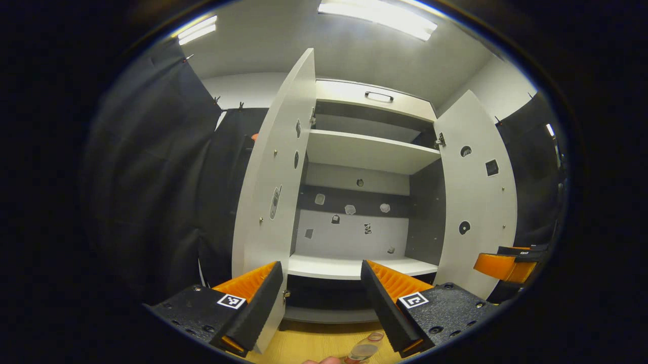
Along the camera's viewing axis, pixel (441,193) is forty-six centimetres out.
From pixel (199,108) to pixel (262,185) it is ninety-one centimetres.
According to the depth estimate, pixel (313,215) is sixty-five centimetres from the camera.
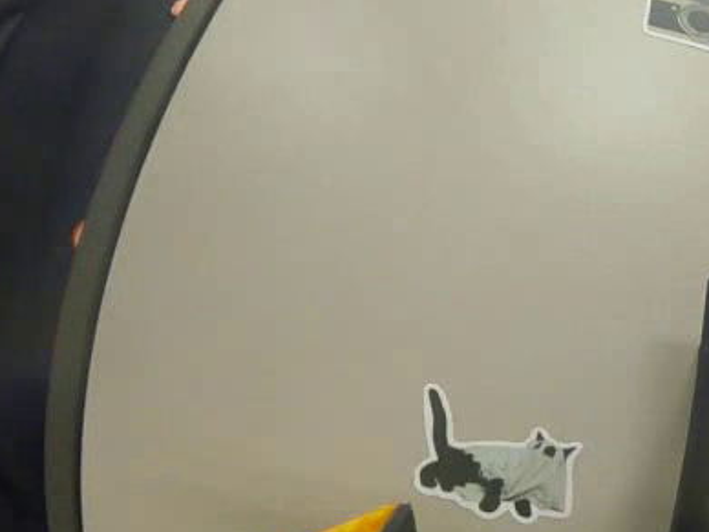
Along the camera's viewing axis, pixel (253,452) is nineteen centimetres out.
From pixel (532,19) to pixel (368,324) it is fifteen centimetres.
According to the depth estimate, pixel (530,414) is seventeen centimetres from the camera.
